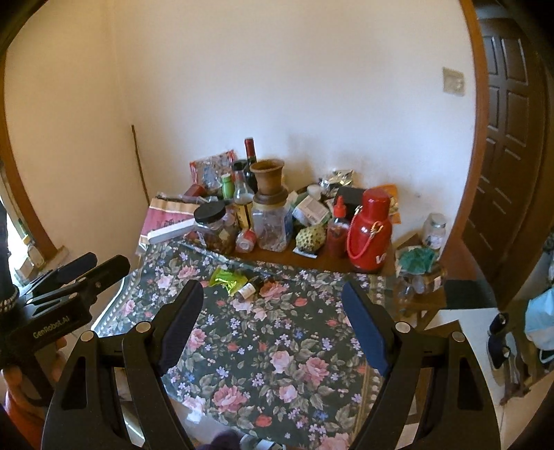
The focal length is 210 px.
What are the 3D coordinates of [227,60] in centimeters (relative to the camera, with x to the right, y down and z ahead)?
(-15.2, -59.5, 57.0)

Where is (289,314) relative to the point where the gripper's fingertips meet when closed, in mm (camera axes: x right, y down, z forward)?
(39, 146, 301)

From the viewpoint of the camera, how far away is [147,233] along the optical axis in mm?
662

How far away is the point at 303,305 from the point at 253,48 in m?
0.786

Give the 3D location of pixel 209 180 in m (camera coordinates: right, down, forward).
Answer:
(-0.253, -0.204, 0.846)

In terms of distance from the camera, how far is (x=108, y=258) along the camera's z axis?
844 millimetres

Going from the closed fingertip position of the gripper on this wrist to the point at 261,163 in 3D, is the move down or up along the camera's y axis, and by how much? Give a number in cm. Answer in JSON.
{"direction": "up", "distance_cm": 20.3}

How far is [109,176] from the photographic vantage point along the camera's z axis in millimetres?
805

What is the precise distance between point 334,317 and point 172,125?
0.935 meters

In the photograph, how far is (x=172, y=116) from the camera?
2.495 ft

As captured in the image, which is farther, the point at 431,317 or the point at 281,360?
the point at 431,317

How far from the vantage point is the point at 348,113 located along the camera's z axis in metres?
0.584

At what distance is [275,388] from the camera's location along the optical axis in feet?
0.991

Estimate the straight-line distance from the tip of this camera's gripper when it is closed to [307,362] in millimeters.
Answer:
302

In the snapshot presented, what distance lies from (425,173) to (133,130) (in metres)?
1.330

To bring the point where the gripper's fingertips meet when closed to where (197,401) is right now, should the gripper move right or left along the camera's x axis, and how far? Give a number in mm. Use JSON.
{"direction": "left", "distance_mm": 139}

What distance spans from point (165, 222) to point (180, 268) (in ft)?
0.617

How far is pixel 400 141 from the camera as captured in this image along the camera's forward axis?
0.573 m

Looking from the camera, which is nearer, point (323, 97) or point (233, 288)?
point (233, 288)

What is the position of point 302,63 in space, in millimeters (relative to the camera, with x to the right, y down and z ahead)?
(102, -526, 521)

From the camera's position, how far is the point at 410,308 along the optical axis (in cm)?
64.7

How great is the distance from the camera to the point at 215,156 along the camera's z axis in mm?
811

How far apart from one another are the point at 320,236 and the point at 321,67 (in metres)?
0.528

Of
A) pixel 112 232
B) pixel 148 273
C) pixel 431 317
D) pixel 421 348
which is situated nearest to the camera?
pixel 421 348

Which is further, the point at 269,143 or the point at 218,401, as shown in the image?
the point at 269,143

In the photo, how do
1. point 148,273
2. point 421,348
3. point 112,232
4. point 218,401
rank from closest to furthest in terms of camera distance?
1. point 421,348
2. point 218,401
3. point 148,273
4. point 112,232

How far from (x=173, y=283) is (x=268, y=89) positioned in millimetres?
683
